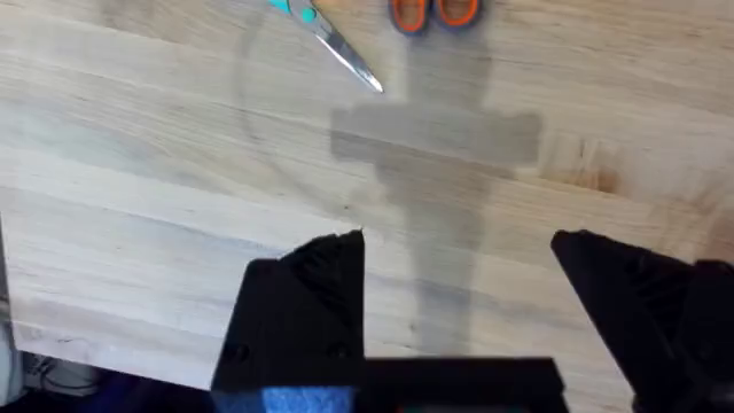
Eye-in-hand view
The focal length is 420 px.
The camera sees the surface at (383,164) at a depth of forty-one centimetres.
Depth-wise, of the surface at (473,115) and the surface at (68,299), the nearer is the surface at (473,115).
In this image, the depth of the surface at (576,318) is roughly forty-six centimetres.
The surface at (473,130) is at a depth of thirty-nine centimetres.
